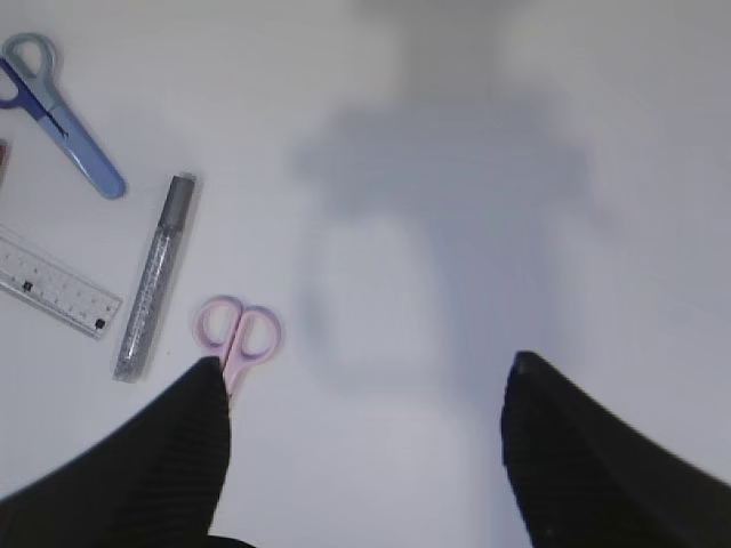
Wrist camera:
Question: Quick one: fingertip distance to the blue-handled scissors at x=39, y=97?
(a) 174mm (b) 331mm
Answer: b

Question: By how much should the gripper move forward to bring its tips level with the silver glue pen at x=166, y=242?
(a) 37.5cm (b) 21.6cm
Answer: b

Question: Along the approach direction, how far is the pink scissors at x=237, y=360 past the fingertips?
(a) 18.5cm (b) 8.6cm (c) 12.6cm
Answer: a

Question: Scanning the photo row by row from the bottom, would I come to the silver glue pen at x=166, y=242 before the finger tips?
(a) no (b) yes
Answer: a

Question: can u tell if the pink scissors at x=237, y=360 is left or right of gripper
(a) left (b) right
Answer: a

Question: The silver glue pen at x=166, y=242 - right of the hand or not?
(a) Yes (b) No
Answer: b

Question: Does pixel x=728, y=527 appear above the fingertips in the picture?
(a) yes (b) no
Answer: b

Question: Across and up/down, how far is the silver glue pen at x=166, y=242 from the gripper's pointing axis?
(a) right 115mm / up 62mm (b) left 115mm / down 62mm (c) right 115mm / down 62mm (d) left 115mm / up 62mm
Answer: b

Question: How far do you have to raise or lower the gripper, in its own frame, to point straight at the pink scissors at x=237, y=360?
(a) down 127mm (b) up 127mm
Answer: a

